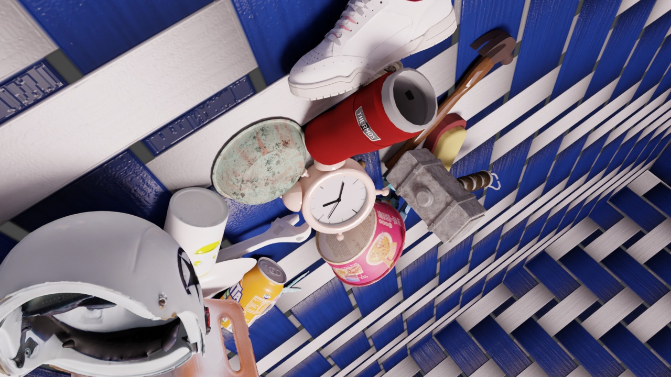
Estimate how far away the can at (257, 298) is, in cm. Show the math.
Edge pixels: (222, 326), (281, 267)
Real size ≈ 15.9 cm
Size in the image = sqrt((281 - 222)^2 + (326 - 267)^2) = 83 px
Focal length ≈ 480 px
Depth = focal length * real size / size in the image = 480 * 15.9 / 83 = 92.0 cm
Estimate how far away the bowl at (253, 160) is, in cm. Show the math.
Edge pixels: (212, 163), (306, 163)
Real size ≈ 13.7 cm
Size in the image = 306 - 212 = 94 px
Depth = focal length * real size / size in the image = 480 * 13.7 / 94 = 70.0 cm
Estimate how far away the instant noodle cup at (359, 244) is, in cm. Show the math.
Edge pixels: (322, 258), (402, 217)
Real size ≈ 17.1 cm
Size in the image = sqrt((402 - 322)^2 + (258 - 217)^2) = 90 px
Depth = focal length * real size / size in the image = 480 * 17.1 / 90 = 91.2 cm
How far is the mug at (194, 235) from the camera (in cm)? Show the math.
Edge pixels: (199, 187), (200, 277)
Real size ≈ 12.7 cm
Size in the image = sqrt((200 - 199)^2 + (277 - 187)^2) = 90 px
Depth = focal length * real size / size in the image = 480 * 12.7 / 90 = 67.7 cm
